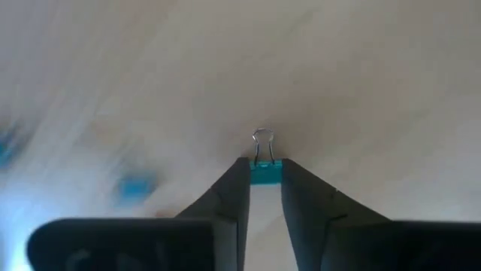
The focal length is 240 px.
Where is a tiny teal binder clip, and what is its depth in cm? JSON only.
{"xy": [266, 169], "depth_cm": 10.9}
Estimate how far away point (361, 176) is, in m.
0.120
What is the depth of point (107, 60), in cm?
9.6
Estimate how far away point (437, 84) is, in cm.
10.2
